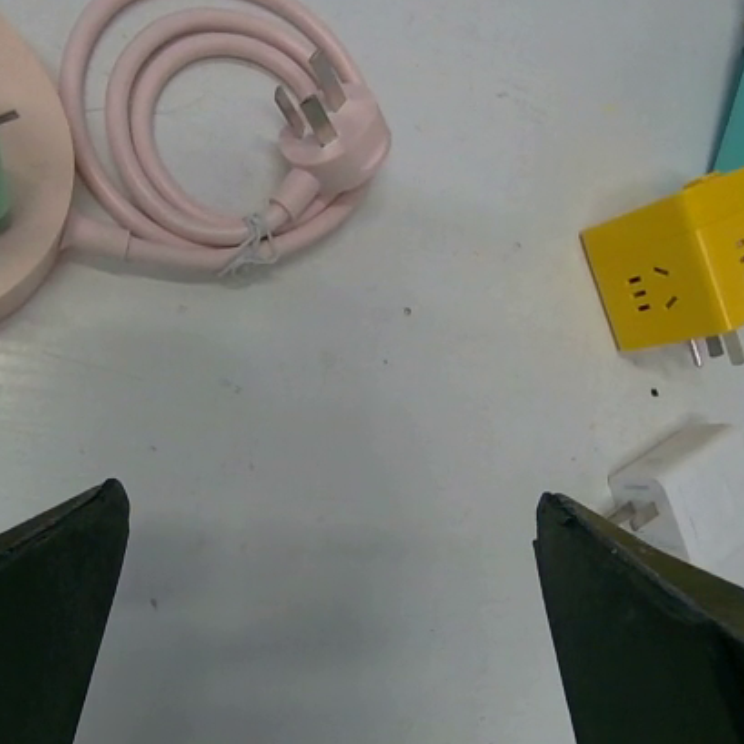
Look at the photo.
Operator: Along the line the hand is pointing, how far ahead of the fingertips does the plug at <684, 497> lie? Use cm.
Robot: 8.6 cm.
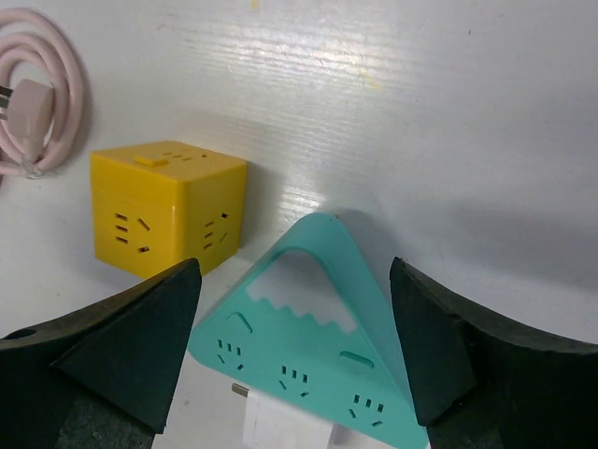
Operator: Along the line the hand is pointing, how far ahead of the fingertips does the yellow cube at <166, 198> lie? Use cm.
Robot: 3.3 cm.
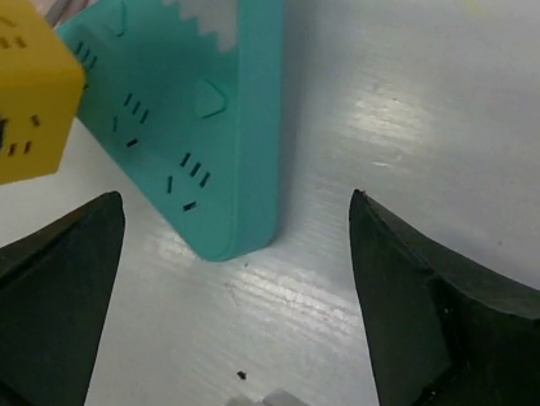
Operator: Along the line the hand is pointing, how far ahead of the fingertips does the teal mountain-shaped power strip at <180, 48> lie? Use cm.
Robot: 8.0 cm.
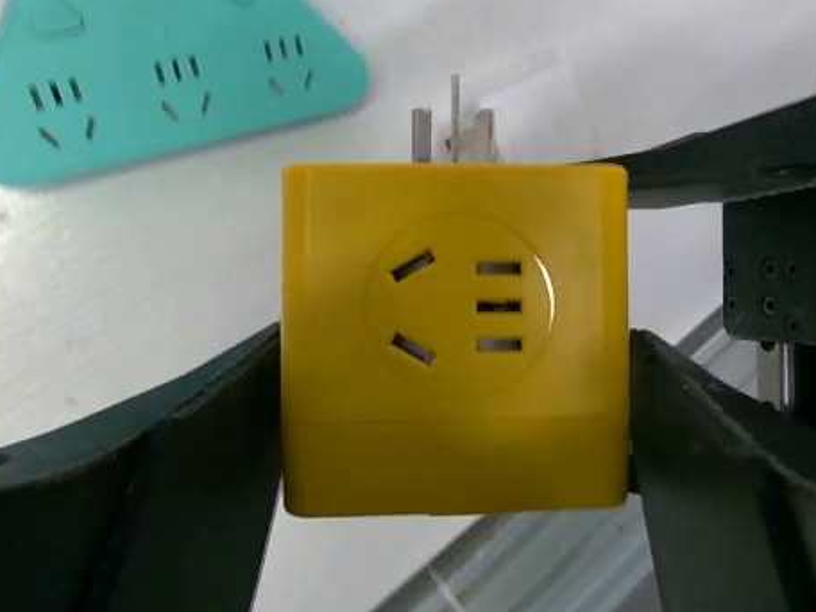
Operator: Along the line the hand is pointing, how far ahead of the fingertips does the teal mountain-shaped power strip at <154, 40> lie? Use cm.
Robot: 14.4 cm.
